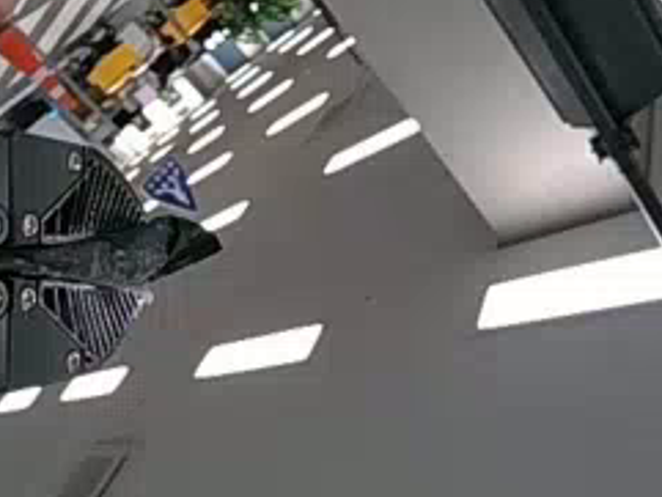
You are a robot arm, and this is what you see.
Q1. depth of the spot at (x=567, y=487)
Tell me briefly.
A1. It's 1.80 m away.

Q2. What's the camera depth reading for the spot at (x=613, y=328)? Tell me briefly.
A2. 2.15 m, roughly.

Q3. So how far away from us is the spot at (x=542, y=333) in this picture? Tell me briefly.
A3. 2.34 m, roughly.

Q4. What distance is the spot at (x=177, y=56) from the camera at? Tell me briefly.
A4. Its depth is about 9.86 m.

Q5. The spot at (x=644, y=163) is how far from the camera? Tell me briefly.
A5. The spot at (x=644, y=163) sits about 2.68 m away.

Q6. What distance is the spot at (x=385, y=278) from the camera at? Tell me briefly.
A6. That's 3.44 m.

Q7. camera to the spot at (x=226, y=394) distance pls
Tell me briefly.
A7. The camera is 3.59 m from the spot at (x=226, y=394).

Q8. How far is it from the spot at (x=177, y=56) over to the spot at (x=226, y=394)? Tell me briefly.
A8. Best guess: 7.71 m.

